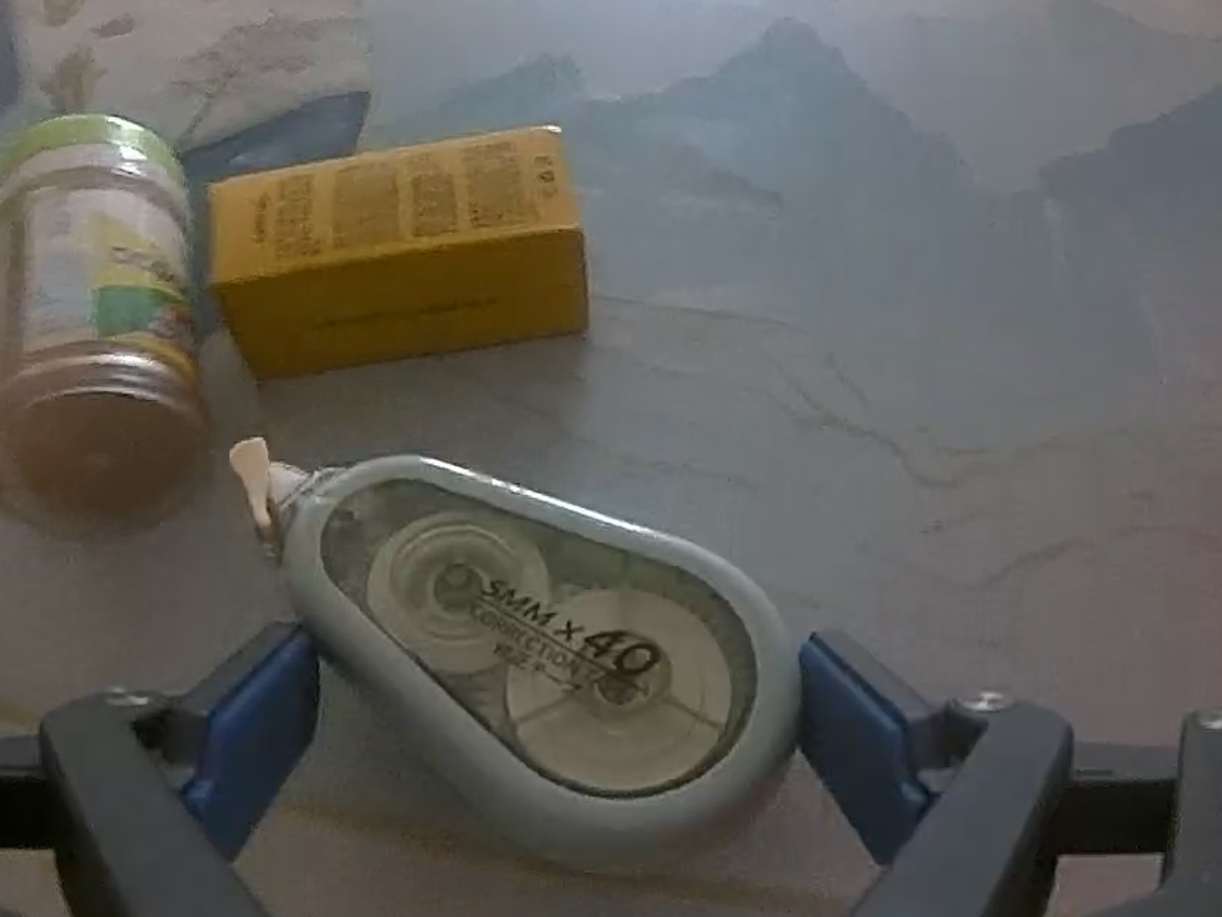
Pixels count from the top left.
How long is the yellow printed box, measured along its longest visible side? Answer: About 6.9 cm
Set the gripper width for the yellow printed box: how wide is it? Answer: About 4.1 cm
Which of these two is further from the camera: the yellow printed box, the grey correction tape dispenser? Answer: The yellow printed box
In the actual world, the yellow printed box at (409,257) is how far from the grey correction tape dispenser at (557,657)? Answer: About 8.9 cm
